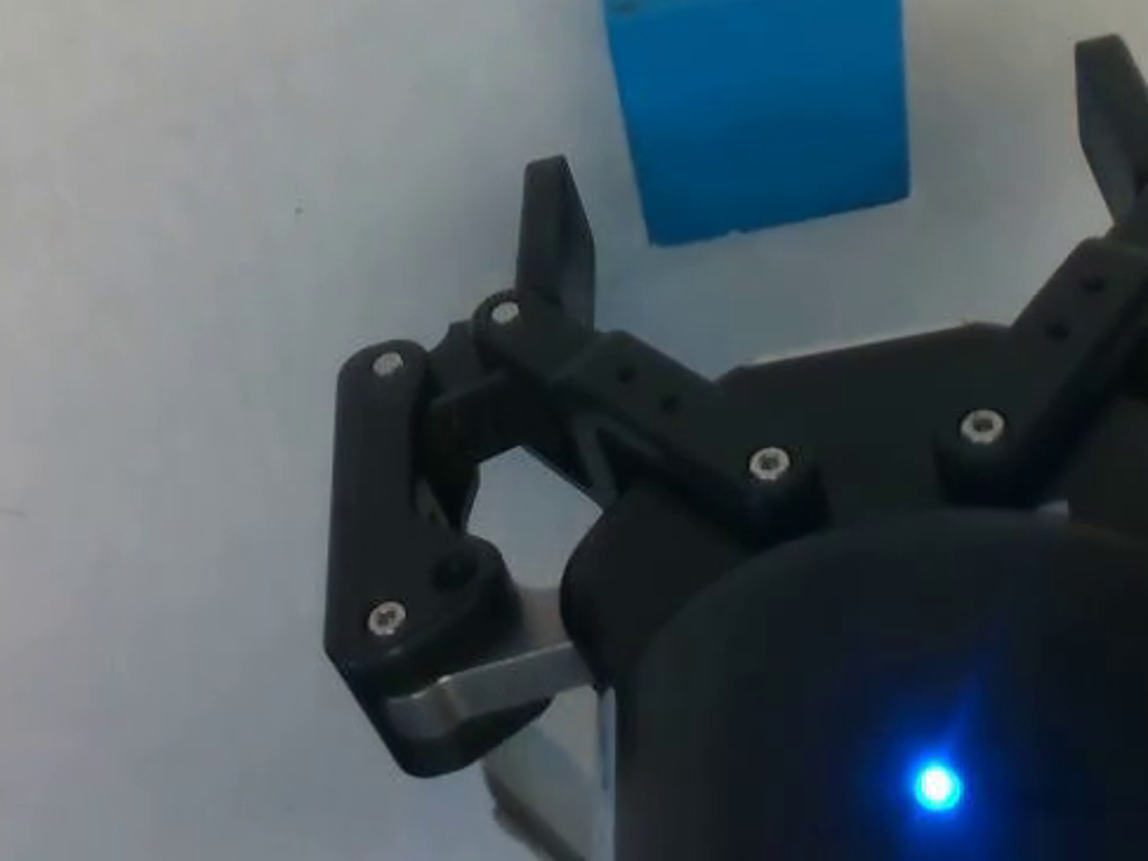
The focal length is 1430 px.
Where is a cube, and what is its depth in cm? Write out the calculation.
Location: (750, 45)
Edge pixels: (616, 76), (903, 19)
Size in the image = √((903 - 616)² + (76 - 19)²) = 293 px
Real size ≈ 4.6 cm
Distance from the camera = focal length · real size / size in the image = 1430 · 4.6 / 293 = 22.5 cm
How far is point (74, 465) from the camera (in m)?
0.34
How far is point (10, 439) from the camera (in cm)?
33.8
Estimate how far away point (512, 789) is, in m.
0.42
